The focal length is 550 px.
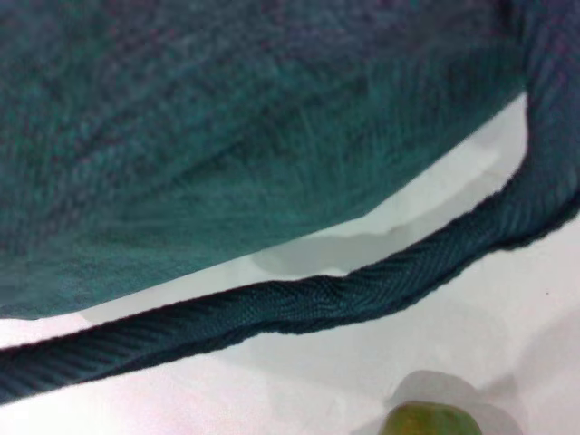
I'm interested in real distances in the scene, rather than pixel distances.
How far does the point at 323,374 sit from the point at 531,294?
93mm

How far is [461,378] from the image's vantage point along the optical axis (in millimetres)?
229

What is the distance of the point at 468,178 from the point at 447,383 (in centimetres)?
8.7

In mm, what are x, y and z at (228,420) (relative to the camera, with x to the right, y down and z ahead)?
(-32, 96, 263)

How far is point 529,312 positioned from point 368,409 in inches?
3.16

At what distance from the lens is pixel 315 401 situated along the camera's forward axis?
24.9 cm

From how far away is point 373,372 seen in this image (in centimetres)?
23.9

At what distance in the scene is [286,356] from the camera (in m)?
0.25

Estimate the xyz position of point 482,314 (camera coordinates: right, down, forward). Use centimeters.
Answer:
(7.5, 3.9, 22.3)

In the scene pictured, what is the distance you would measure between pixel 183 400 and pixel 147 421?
0.03 m

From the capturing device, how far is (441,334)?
229 mm

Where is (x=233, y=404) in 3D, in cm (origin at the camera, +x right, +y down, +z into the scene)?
(-3.0, 8.8, 26.0)

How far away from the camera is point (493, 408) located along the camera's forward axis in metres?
0.23

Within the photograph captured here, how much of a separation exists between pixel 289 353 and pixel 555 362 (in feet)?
0.36

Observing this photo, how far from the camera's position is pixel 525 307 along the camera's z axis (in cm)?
21.8

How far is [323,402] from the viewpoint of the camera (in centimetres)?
24.8

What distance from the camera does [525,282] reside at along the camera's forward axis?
0.22m
